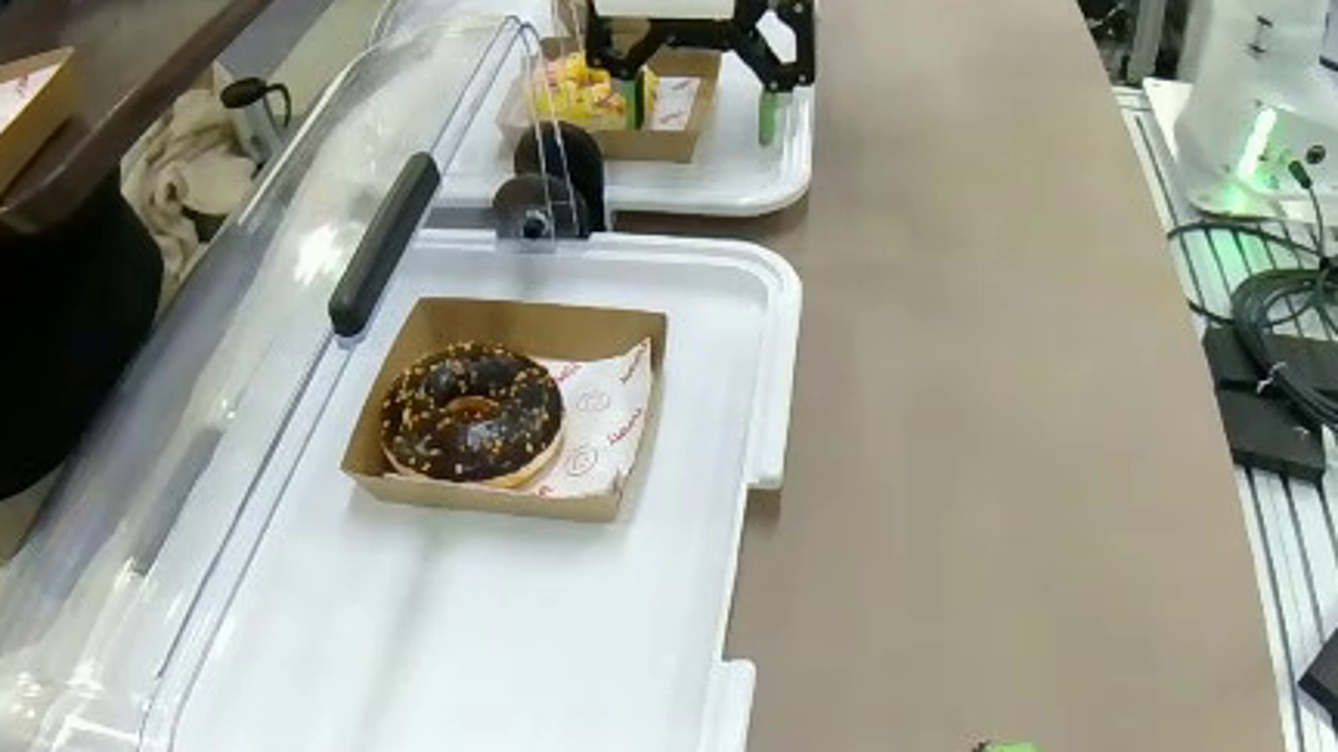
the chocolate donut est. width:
9.1 centimetres.
